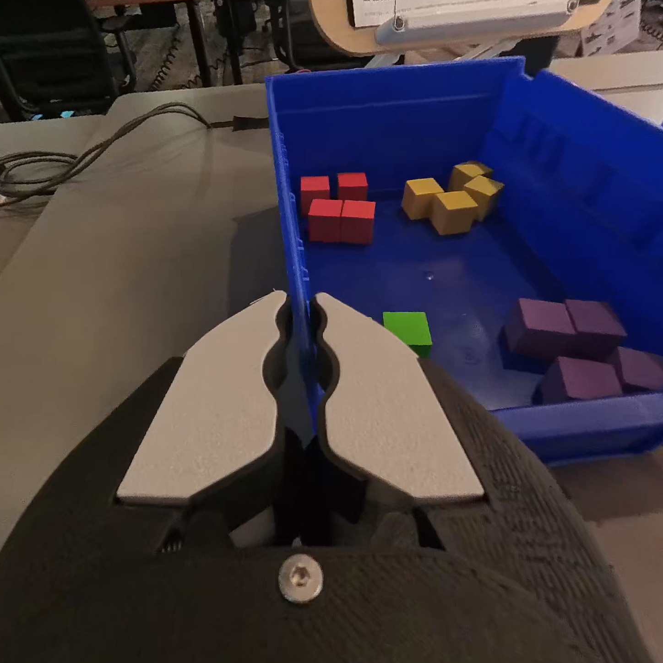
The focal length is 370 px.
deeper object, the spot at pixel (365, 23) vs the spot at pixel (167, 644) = spot at pixel (365, 23)
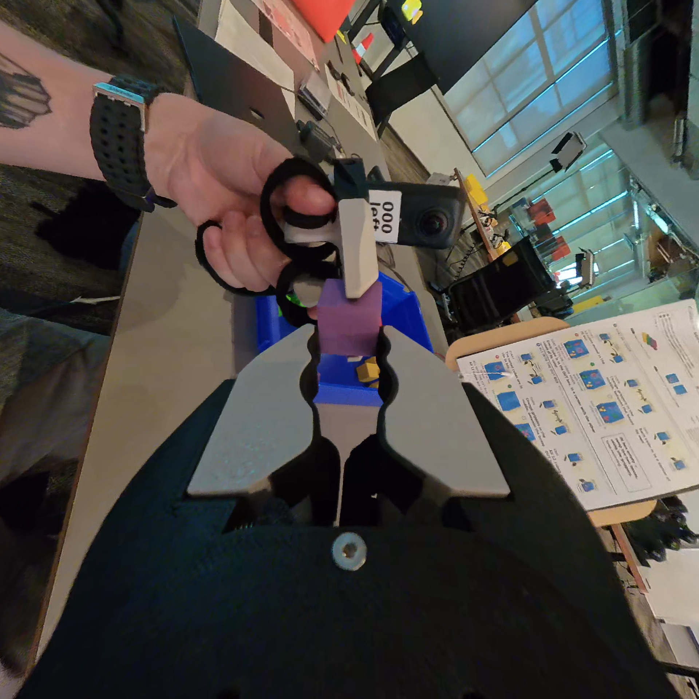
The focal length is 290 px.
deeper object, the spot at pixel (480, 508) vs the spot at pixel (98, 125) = spot at pixel (98, 125)
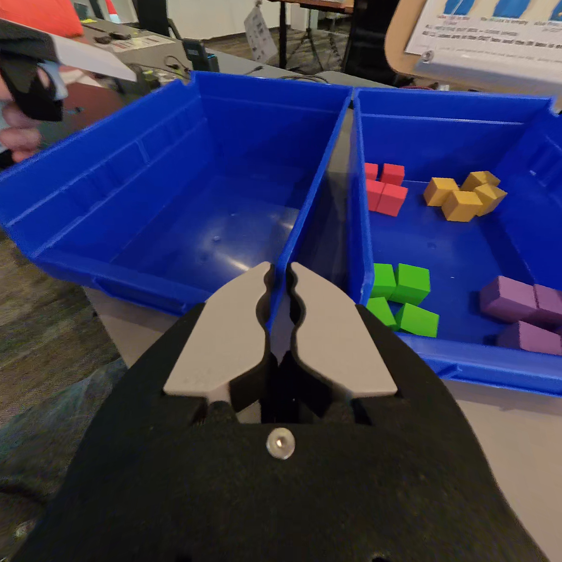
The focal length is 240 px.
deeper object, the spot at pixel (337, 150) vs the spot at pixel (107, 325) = spot at pixel (337, 150)
